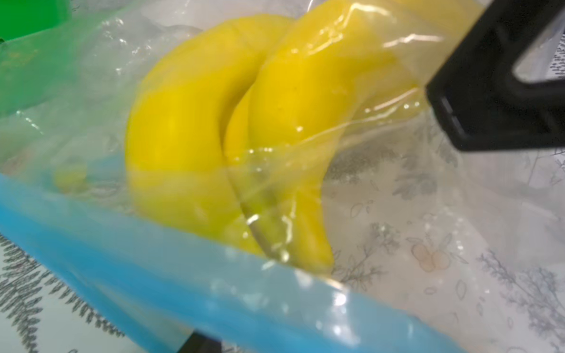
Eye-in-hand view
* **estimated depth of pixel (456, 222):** 6.5 in.
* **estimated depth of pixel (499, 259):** 6.0 in.
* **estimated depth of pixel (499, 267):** 5.9 in.
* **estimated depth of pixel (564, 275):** 5.9 in.
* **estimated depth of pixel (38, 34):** 6.7 in.
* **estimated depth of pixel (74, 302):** 5.3 in.
